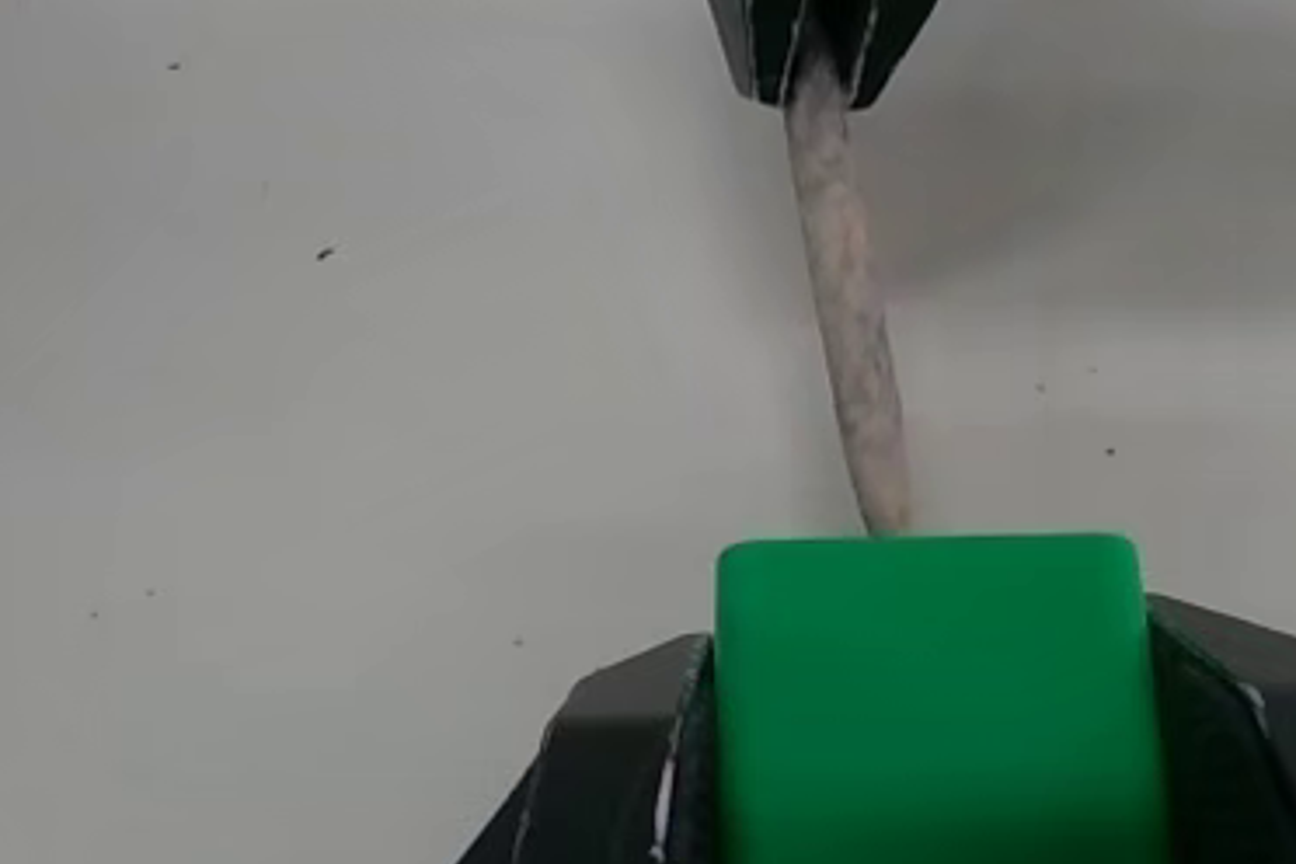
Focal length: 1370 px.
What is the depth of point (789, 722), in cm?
8.3
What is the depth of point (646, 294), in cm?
12.5
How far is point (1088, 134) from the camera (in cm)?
13.1
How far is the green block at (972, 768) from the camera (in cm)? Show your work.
True size: about 2.6 cm
Endpoints: (724, 780), (1162, 760)
Apparent size = sqrt((1162 - 724)^2 + (780 - 760)^2) = 438 px
Distance from the camera = focal length * true size / apparent size = 1370 * 2.6 / 438 = 8.1 cm
